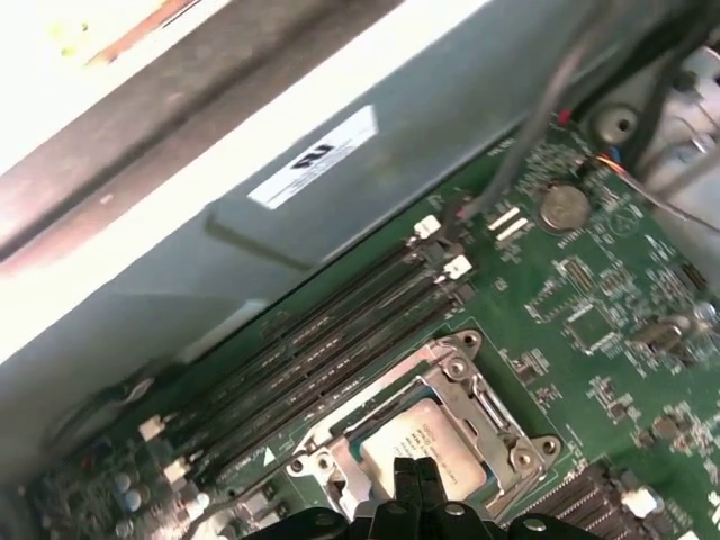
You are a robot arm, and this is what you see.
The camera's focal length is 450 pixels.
Query: Along the viewing direction, how far away is the surface at 244,357?
(a) 0.200 m (b) 0.431 m
Result: a
Query: Which is more close to camera, the surface at 295,425 or the surface at 397,488?
(a) the surface at 295,425 (b) the surface at 397,488
Result: b
Query: What's farther from the viewpoint: the surface at 621,116 or the surface at 42,410?
(a) the surface at 621,116 (b) the surface at 42,410
Result: a
